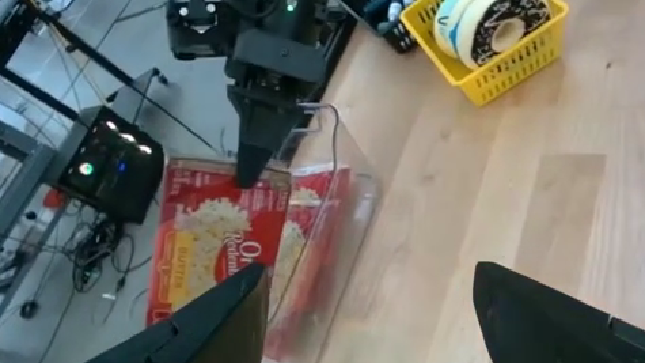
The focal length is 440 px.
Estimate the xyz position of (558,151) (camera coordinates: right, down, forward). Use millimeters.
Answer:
(202, -25, 373)

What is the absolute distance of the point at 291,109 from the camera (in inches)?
13.02

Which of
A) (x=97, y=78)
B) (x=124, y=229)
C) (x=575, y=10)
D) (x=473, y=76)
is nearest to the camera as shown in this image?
(x=473, y=76)

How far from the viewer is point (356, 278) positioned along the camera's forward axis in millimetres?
423

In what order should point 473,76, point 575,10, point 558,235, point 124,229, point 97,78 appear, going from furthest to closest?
point 97,78 > point 124,229 > point 575,10 > point 473,76 > point 558,235

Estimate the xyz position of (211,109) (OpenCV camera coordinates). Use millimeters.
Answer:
(-660, -425, 2645)

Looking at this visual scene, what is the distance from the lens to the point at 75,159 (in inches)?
88.90

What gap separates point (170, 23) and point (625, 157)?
1.180 ft

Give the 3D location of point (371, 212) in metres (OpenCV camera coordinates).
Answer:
(0.051, 0.033, 0.455)

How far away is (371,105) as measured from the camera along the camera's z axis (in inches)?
21.34

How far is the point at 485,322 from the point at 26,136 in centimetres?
281.5

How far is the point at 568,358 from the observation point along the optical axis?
69 mm

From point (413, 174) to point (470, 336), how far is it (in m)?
0.173

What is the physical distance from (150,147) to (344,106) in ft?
7.301

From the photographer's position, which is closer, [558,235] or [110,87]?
[558,235]

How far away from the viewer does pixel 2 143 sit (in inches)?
90.29

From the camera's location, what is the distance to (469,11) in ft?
1.250

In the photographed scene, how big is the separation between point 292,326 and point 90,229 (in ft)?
8.296

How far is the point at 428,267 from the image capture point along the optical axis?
0.386 metres

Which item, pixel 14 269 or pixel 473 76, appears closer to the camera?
pixel 473 76

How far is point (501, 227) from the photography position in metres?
0.366

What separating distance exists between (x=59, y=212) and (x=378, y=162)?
258.3cm
